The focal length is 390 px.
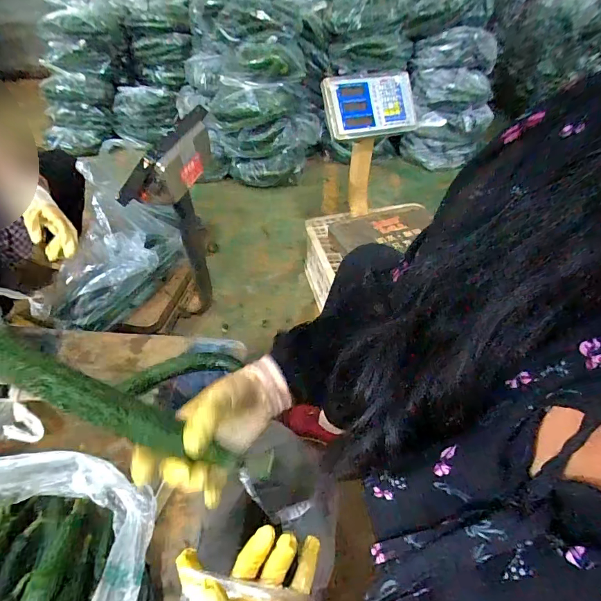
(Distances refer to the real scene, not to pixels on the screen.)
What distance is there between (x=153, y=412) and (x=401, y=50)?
1981 millimetres

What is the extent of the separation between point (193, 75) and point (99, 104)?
0.54m

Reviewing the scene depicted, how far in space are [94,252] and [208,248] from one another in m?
0.42

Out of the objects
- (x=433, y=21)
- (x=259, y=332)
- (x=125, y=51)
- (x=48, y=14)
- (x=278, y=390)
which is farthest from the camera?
(x=125, y=51)

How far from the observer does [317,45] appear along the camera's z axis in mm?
1678

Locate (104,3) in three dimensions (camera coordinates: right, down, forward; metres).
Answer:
(-1.019, -1.549, 2.006)

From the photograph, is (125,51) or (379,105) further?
(125,51)

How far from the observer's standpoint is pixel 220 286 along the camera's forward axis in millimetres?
1264

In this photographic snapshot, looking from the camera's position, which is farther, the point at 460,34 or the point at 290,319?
the point at 460,34

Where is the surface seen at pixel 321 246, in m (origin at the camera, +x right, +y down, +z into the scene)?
(0.061, -0.155, 1.111)

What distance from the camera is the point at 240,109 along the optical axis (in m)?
1.64

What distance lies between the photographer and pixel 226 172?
1.78 metres

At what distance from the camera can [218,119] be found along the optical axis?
1.66 meters

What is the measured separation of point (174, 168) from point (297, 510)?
653 millimetres

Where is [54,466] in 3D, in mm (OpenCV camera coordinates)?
(-300, 202, 469)

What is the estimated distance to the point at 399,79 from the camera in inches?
39.09

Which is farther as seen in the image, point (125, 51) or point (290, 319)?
point (125, 51)

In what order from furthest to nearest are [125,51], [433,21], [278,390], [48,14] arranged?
[125,51] > [48,14] > [433,21] > [278,390]

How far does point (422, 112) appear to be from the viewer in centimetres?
179.8

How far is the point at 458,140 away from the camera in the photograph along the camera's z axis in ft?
5.97

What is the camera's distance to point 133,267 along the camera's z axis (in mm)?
965

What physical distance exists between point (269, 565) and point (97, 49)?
8.103 ft

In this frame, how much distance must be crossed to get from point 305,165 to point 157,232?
1.03 m
